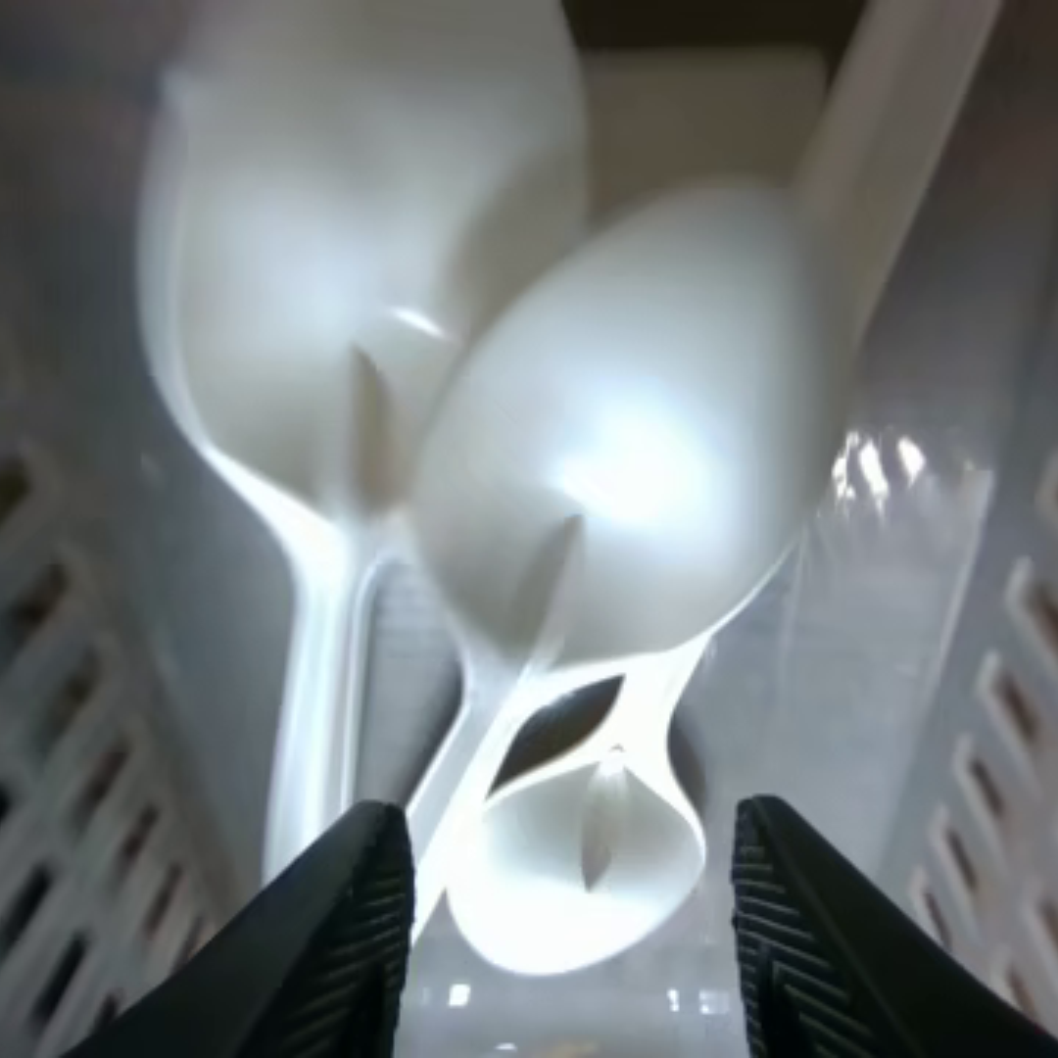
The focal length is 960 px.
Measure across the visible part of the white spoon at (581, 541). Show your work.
Physical size ≈ 3.7 cm
Opposite edges: (444, 405), (684, 643)
Apparent size = √((684 − 444)² + (643 − 405)²) = 338 px
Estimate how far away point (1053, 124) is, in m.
0.085
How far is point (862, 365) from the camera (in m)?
0.097
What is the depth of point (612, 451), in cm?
9.4
